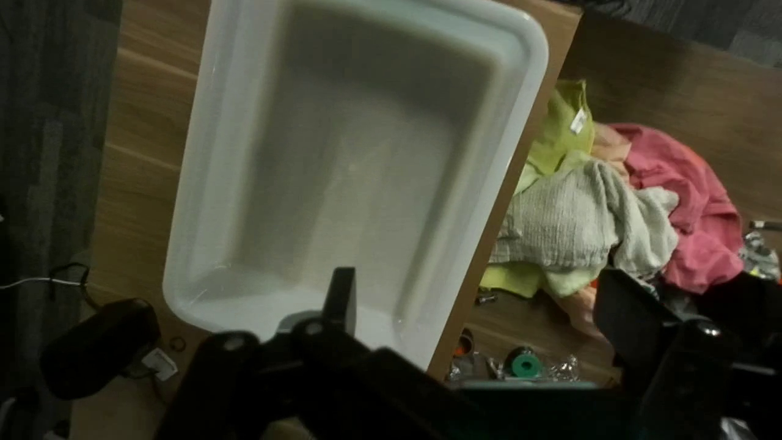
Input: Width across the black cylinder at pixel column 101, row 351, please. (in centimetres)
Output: 11.5 cm
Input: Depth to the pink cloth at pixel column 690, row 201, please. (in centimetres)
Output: 66.8 cm
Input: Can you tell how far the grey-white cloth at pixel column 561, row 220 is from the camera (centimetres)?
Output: 65.2 cm
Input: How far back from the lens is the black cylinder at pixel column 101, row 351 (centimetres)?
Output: 74.3 cm
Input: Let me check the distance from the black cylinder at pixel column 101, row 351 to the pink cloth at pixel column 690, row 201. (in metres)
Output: 0.960 m
